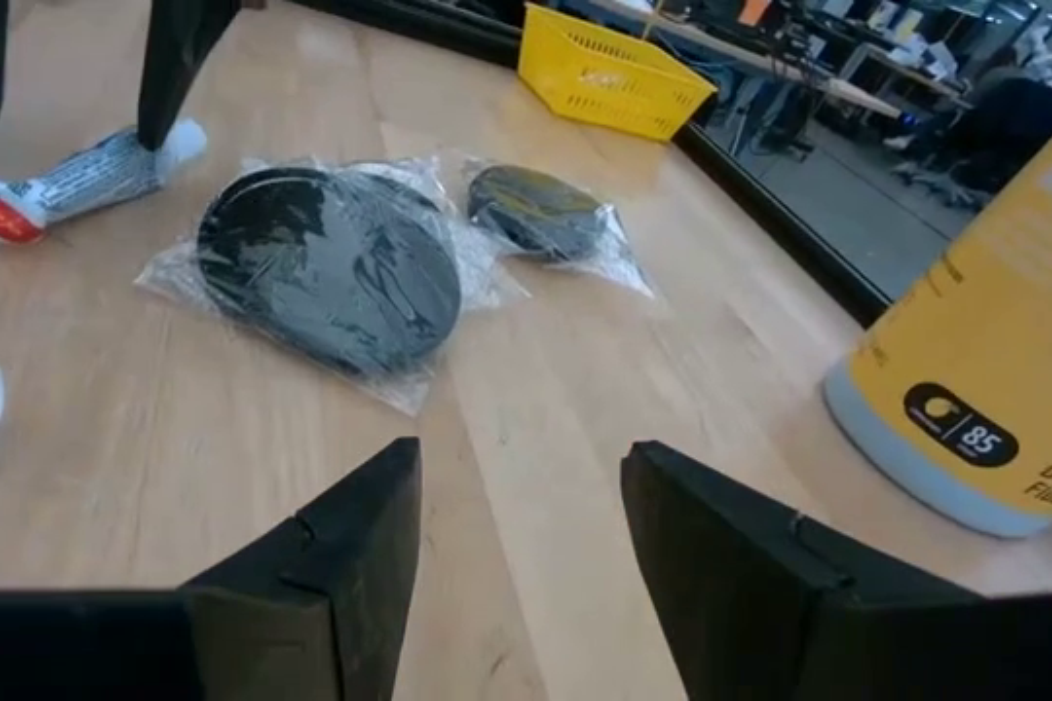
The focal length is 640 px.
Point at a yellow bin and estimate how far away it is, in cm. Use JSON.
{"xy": [604, 78], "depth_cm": 50.8}
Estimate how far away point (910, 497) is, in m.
0.276
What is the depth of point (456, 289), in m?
0.247
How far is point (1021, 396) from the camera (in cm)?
23.4
